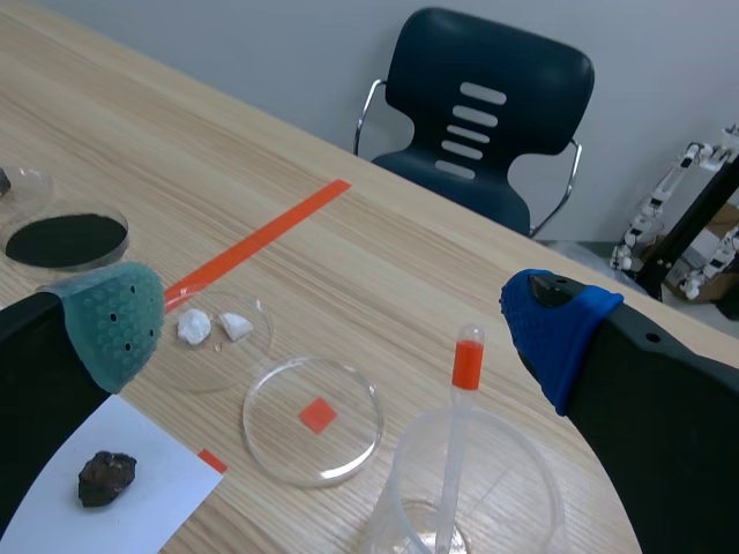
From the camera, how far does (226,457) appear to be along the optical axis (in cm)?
27.0

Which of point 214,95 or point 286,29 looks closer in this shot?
point 214,95

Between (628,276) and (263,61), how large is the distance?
1.472 m

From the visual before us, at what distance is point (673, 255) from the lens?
163.4 cm

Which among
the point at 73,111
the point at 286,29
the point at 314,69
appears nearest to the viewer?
the point at 73,111

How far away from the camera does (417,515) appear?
0.878ft

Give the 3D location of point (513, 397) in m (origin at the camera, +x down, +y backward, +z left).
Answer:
(0.096, -0.350, -0.106)

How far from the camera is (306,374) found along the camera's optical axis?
324 mm

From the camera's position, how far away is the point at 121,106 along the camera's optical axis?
542 mm

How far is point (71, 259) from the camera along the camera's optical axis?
1.150ft

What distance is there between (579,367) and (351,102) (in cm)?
120.9

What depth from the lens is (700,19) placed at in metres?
1.156

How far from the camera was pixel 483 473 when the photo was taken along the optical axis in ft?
0.857

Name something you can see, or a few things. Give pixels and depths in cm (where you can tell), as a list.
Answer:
- dropper [457,462]: 22.5 cm
- beaker [520,484]

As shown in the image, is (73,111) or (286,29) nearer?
(73,111)

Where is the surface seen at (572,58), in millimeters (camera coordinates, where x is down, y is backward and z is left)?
(-466, -963, -420)

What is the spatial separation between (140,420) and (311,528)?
123mm

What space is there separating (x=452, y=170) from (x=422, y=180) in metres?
0.112
